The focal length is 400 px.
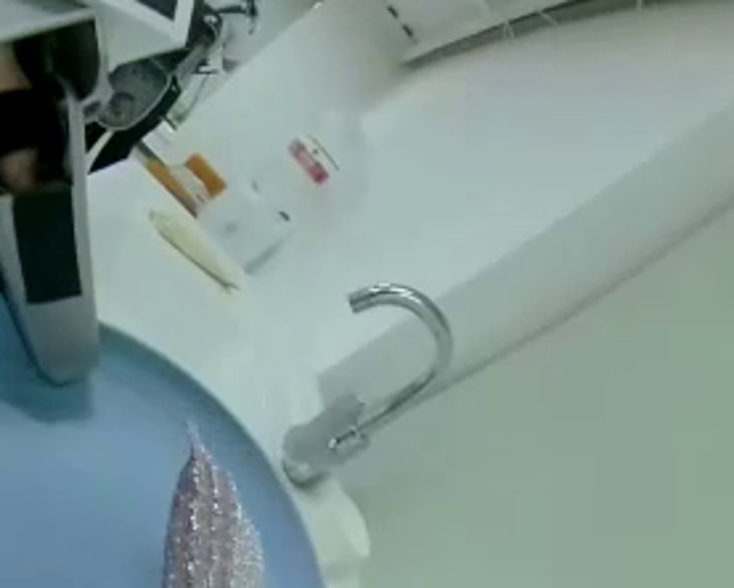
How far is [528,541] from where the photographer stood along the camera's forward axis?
470mm

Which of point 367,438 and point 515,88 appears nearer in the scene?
point 367,438

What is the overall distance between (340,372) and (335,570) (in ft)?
1.368

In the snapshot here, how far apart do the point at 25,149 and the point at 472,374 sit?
2.525ft

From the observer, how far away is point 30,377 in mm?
114

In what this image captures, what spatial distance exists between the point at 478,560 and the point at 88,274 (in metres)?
0.558

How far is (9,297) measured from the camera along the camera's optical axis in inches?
3.80

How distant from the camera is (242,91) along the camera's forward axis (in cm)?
374.2

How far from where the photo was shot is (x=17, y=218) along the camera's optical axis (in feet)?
0.295

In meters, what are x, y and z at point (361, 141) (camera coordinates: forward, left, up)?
(1.645, 0.000, 0.592)

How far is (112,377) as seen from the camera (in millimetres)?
142

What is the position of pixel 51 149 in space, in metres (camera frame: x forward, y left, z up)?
(0.100, 0.090, 0.052)

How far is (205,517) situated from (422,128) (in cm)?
191.7

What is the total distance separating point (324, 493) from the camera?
0.475m

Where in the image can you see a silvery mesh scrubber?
[215,523]

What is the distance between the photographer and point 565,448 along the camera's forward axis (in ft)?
1.845

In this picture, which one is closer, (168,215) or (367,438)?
(367,438)

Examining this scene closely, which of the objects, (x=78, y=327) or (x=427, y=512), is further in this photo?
(x=427, y=512)
